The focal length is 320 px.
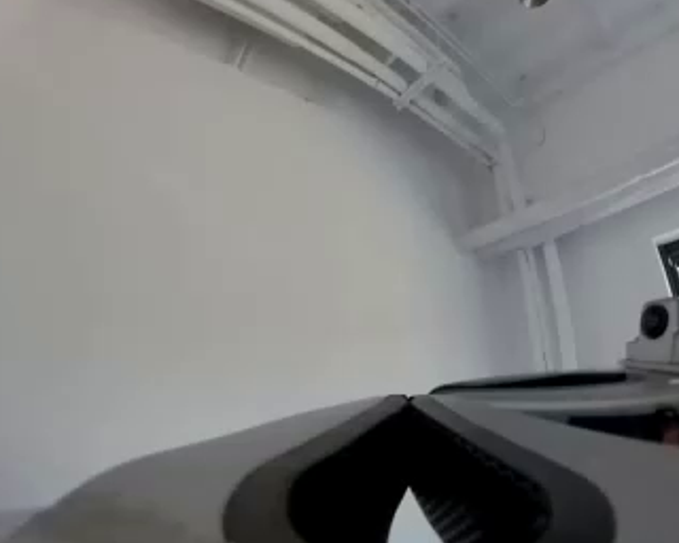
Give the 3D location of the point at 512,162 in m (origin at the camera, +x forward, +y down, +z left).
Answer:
(1.665, -0.648, -1.033)

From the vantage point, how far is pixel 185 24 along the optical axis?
122.8cm

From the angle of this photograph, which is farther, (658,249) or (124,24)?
(658,249)

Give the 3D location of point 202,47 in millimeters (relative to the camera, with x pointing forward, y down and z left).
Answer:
(1262, -1020, 685)

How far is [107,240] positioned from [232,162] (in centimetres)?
55.7

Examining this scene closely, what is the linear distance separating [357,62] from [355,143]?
16.79 inches

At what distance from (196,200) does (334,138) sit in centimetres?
78.4

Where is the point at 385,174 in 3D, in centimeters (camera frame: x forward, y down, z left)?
(171.2, -53.8, -24.7)

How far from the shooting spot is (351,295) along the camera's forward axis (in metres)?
1.411

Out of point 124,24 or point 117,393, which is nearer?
point 117,393

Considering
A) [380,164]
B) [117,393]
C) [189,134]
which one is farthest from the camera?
[380,164]

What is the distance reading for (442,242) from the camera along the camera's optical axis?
183.1cm

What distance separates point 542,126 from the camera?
1.701 meters

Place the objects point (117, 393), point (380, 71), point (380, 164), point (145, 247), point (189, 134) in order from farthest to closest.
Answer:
point (380, 164)
point (380, 71)
point (189, 134)
point (145, 247)
point (117, 393)

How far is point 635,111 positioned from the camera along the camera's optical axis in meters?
1.234

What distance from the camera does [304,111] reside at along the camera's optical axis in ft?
4.937

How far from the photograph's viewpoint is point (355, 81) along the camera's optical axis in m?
1.765

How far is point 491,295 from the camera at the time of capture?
6.485ft

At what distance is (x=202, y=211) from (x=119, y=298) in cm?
41.3

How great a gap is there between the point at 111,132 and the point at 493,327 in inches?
86.76

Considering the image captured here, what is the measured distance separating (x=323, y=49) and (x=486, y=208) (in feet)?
4.848

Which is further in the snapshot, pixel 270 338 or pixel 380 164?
pixel 380 164

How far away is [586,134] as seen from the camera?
147.3cm
